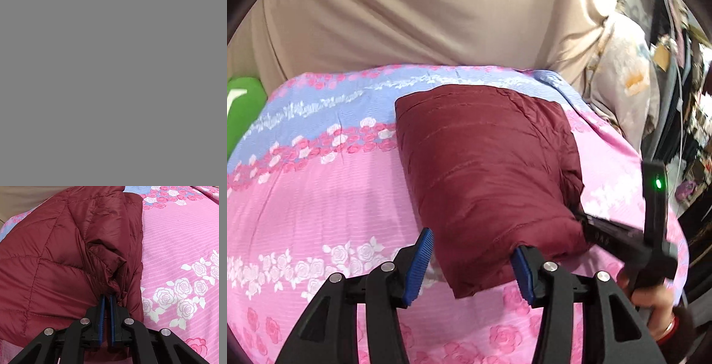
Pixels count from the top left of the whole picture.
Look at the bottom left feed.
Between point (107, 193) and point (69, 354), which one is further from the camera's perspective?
point (107, 193)

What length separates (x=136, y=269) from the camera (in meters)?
0.136

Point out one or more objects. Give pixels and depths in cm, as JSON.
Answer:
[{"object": "jacket", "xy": [43, 265], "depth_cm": 11.1}]

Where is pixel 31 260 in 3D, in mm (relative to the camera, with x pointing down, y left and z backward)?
(-16, 89, -112)

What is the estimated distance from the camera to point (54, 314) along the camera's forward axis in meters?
0.103

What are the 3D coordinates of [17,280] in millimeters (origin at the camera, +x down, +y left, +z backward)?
(8, 107, -104)

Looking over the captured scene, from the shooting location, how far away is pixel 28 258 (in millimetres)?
112

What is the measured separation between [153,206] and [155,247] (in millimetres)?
150

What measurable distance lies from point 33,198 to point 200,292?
0.762 m

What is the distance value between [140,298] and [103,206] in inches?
4.43

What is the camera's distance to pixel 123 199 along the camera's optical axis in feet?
0.414

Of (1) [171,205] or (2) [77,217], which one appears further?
(1) [171,205]

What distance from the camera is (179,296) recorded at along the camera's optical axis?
0.123 meters

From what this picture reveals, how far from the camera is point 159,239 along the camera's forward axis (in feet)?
0.600

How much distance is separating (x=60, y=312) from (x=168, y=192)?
0.401 meters

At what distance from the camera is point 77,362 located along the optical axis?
0.142 ft

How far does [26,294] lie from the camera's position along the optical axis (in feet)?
0.332

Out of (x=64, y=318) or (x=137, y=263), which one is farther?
(x=137, y=263)
